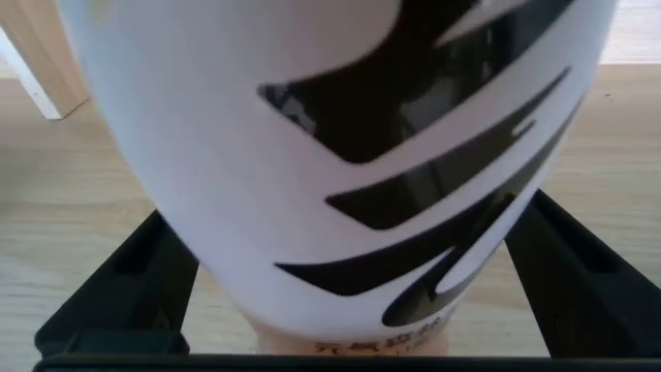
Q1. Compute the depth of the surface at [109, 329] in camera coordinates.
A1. Roughly 0.064 meters.

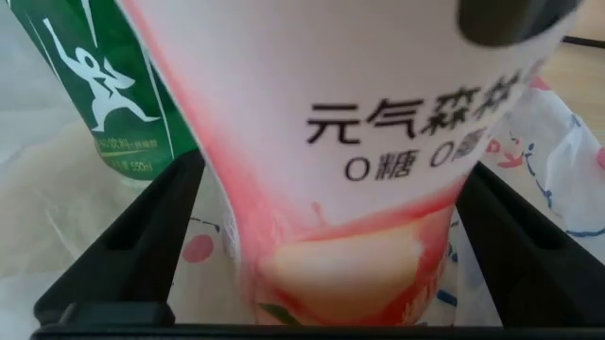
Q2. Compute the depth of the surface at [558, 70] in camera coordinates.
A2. Roughly 0.199 meters.

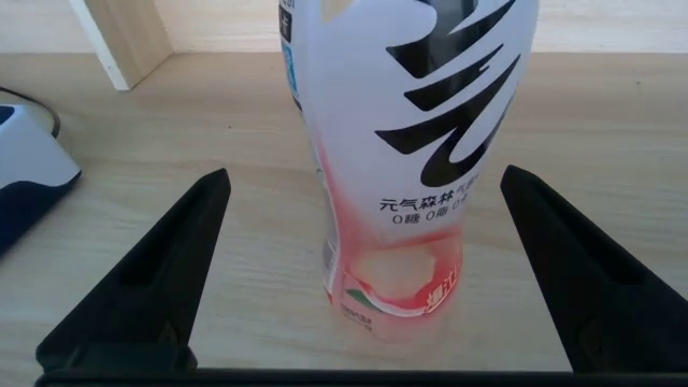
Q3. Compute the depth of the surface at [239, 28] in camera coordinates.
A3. Roughly 0.402 meters.

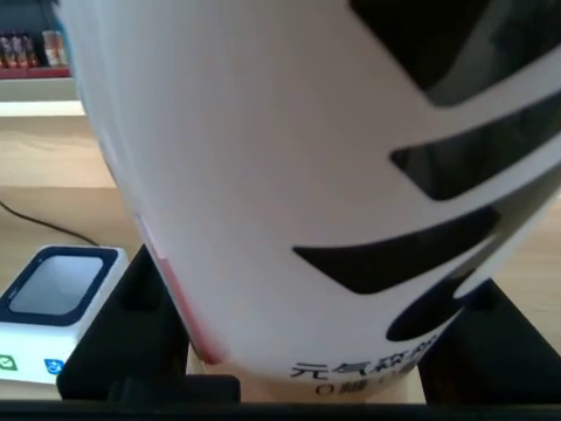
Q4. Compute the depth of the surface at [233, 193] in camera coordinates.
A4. Roughly 0.046 meters.

